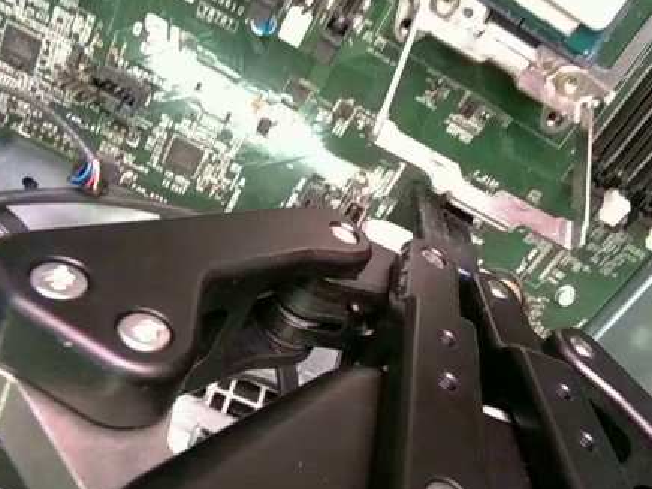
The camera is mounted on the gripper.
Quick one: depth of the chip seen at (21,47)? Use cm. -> 18.4 centimetres.
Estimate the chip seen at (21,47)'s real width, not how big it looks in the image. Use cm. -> Best guess: 1.1 centimetres.
